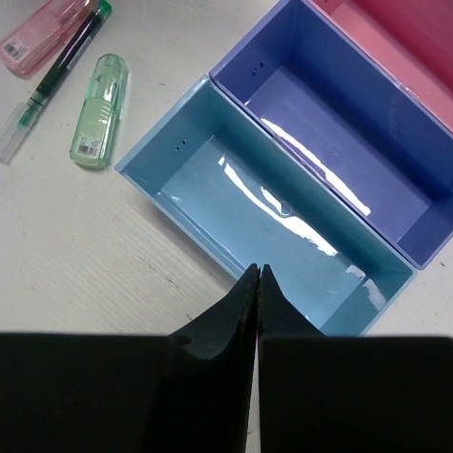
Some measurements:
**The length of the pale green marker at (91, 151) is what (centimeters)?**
8.7 cm

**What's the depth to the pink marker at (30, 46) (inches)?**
10.5 in

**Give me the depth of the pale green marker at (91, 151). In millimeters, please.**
265 mm

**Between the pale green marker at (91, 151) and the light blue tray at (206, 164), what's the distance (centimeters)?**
8.2 cm

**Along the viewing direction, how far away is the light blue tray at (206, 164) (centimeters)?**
27.8 cm

